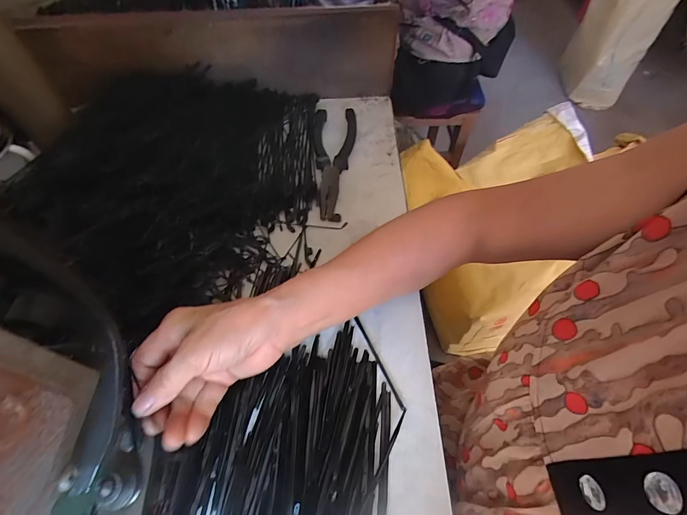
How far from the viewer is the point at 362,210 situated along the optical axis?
42.3 cm

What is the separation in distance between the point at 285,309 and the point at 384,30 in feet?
1.367

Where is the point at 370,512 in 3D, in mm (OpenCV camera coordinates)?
(19, 184, 260)

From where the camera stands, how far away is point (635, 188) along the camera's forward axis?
0.702 feet

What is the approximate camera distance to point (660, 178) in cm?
20.2

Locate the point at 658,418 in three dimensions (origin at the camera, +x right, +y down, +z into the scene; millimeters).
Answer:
(142, 72, 162)

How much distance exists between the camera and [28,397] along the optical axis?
0.135 meters

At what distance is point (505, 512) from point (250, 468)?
0.591ft

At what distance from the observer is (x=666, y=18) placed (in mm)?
1467

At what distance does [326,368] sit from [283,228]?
16.6cm

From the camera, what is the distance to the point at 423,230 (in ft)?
1.044

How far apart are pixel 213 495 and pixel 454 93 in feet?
3.384

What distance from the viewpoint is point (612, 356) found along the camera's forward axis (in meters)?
0.190

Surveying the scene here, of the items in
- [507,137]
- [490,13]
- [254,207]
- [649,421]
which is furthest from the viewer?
[507,137]

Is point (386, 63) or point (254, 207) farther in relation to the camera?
point (386, 63)

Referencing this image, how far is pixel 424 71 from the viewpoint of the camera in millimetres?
871

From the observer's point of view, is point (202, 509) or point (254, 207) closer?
point (202, 509)

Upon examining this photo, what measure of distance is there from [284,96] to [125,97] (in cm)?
22.2

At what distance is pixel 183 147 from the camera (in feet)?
1.305

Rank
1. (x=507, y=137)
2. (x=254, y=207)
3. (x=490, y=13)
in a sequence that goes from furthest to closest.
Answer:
1. (x=507, y=137)
2. (x=490, y=13)
3. (x=254, y=207)

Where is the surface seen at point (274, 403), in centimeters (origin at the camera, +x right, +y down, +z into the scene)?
(-5.8, 12.2, 30.3)

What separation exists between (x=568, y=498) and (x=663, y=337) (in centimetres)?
10.2

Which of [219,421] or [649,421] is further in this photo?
[219,421]
